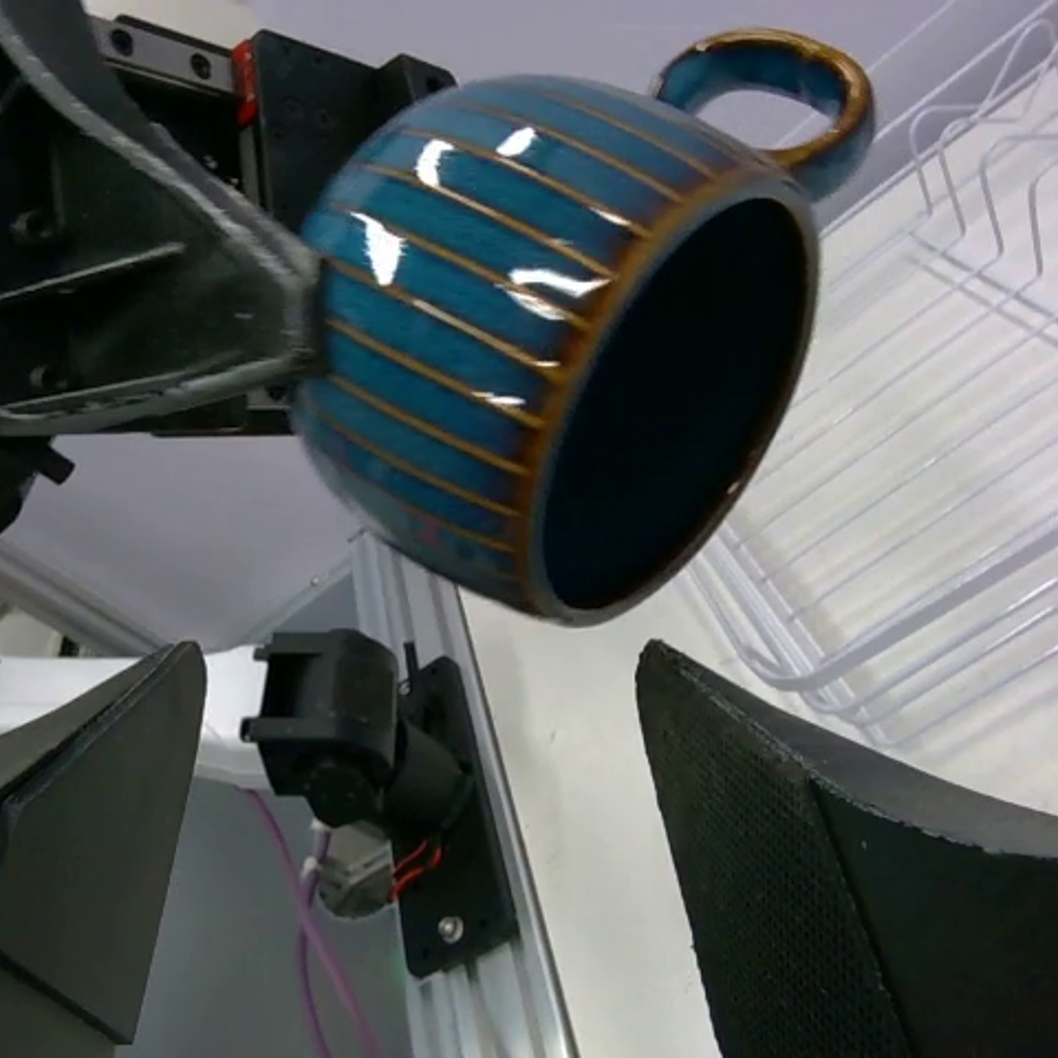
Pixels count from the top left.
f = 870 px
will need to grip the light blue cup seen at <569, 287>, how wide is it 0.084 metres
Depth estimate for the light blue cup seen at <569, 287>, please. 0.104 metres
